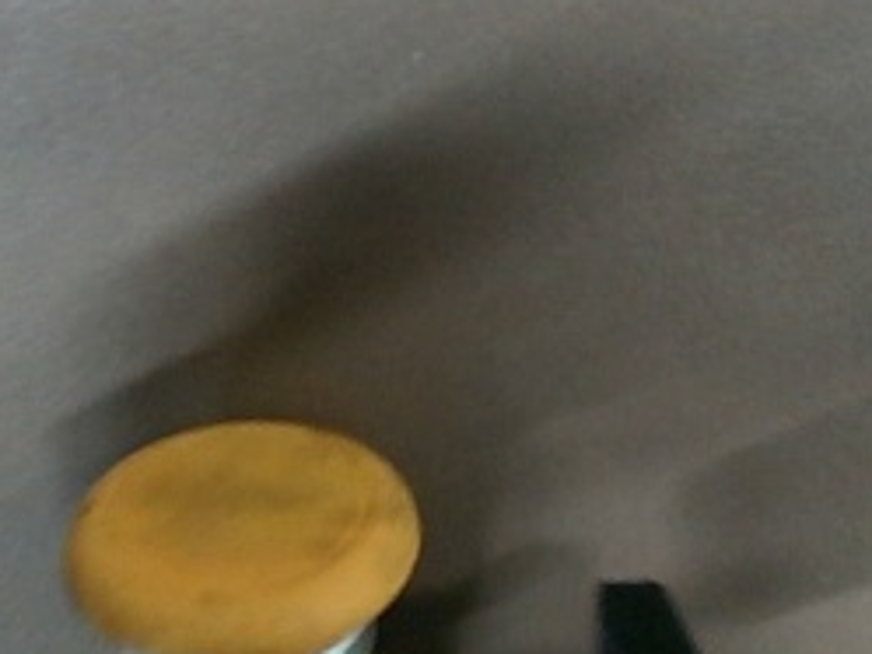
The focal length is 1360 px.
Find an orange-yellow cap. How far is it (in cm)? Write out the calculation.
Pixel: (232, 547)
Opposite edges: (78, 602), (407, 493)
Apparent size = √((407 - 78)² + (602 - 493)²) = 347 px
Real size ≈ 3.7 cm
Distance from the camera = focal length · real size / apparent size = 1360 · 3.7 / 347 = 14.5 cm
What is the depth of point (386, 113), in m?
0.15
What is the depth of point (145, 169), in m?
0.16
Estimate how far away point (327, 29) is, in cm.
15.1
